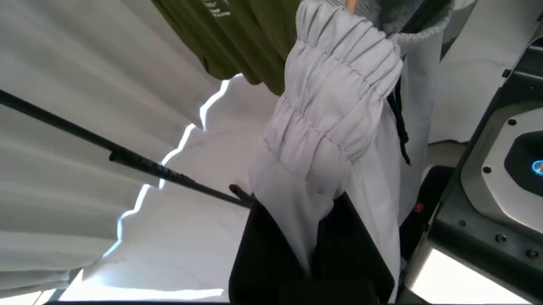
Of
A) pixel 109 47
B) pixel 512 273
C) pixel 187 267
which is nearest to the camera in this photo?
pixel 512 273

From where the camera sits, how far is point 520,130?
0.932ft

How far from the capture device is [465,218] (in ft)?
0.950

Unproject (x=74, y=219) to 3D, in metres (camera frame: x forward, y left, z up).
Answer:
(1.327, 0.955, -0.319)

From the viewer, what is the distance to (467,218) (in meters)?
0.289

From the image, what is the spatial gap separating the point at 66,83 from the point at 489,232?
131.1 cm

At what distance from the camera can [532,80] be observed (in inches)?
12.30

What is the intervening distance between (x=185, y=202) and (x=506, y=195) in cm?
136.6

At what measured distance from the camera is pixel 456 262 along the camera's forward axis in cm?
25.7

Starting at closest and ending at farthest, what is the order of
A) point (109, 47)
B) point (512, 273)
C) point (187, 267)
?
point (512, 273)
point (109, 47)
point (187, 267)

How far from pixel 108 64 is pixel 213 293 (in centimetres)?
106.3

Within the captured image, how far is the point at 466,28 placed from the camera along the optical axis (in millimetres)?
1155

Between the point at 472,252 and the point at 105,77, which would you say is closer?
the point at 472,252

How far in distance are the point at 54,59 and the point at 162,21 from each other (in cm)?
45.6

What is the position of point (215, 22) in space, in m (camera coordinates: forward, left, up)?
(0.665, 0.130, 0.322)

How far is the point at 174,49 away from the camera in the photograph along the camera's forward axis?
1.317m

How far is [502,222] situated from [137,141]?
1.439 meters

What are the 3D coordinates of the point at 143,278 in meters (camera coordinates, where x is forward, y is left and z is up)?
(1.366, 0.630, -0.626)

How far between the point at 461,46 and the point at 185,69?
4.163 feet

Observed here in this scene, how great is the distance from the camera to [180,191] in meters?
1.474

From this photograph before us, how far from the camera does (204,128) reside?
1.564 m

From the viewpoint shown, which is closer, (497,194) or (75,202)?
(497,194)

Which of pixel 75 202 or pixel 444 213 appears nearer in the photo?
pixel 444 213
